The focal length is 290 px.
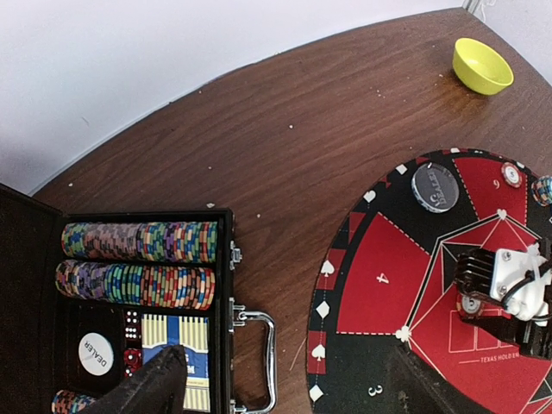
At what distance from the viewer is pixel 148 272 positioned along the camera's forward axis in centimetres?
24.4

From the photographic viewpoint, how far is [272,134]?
344 millimetres

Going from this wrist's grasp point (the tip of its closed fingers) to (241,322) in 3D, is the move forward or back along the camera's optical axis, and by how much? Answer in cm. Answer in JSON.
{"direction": "forward", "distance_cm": 15.1}

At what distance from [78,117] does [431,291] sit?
473mm

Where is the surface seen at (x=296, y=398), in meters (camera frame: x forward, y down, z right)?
(0.241, 0.176, 0.011)

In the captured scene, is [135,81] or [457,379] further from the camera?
[135,81]

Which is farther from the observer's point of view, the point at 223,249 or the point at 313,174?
the point at 313,174

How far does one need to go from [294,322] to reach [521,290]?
20.2cm

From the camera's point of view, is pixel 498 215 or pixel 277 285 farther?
pixel 498 215

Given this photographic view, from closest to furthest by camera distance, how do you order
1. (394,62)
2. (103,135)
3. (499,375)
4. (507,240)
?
(499,375) < (507,240) < (103,135) < (394,62)

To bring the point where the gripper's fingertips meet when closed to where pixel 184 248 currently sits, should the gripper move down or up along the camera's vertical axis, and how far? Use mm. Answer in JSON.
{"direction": "up", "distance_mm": 22}

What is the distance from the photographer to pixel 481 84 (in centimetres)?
34.6

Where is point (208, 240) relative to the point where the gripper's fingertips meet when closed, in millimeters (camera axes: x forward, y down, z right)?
(159, -30, -69)

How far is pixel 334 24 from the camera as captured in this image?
1.344 feet

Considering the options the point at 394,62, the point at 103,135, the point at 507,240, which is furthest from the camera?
the point at 394,62

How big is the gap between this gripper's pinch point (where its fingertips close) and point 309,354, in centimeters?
18.2

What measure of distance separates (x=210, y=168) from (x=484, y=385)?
15.99 inches

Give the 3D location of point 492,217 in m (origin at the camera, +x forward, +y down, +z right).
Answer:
(0.304, 0.003, 0.264)

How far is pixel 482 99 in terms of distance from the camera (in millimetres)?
380

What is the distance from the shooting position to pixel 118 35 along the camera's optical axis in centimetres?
24.9

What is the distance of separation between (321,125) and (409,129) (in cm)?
12.0

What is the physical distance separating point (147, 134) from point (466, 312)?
1.458 feet

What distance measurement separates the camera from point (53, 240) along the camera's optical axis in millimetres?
255

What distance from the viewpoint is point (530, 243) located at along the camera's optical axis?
29.1 centimetres

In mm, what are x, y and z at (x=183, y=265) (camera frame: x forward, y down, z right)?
(259, 47, -95)

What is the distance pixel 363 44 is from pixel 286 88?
175mm

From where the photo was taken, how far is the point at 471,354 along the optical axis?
0.248 m
